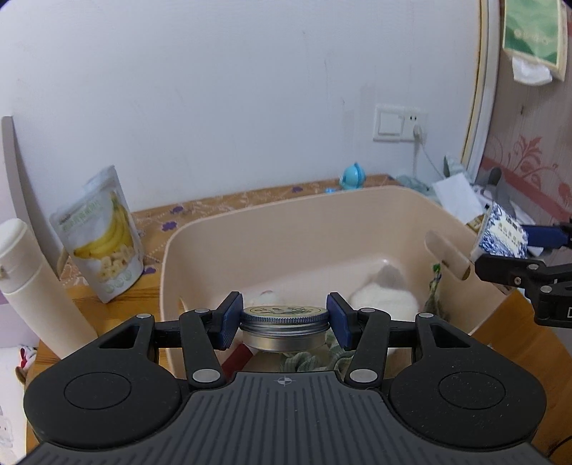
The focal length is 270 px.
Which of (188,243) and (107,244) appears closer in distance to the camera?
(188,243)

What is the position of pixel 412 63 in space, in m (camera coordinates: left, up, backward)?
(-0.303, 0.405, -0.484)

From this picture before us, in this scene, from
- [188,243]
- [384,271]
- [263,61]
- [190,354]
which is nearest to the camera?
[190,354]

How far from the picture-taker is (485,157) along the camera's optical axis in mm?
639

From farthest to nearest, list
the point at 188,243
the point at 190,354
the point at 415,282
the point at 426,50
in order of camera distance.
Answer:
the point at 426,50, the point at 415,282, the point at 188,243, the point at 190,354

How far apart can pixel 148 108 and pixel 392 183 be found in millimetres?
547

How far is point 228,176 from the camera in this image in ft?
1.72

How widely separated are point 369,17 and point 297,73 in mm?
214

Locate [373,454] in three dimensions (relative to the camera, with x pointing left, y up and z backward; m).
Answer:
(-0.017, -0.041, -0.035)

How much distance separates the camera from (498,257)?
0.12m

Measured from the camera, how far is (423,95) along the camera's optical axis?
543 mm

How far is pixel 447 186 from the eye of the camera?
36.4cm

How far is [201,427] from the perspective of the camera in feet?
0.14

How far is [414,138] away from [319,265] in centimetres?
48.8

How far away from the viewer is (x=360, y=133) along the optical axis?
560mm

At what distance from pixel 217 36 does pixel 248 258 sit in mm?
381

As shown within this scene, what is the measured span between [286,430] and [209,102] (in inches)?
19.34

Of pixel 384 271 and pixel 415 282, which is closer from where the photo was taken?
pixel 384 271

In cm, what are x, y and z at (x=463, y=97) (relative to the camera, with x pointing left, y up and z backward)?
(-52.4, 40.3, -57.5)

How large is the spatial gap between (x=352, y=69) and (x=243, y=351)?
53.8 centimetres

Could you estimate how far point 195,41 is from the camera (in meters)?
0.35

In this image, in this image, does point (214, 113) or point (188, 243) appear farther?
point (214, 113)

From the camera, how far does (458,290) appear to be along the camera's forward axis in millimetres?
253
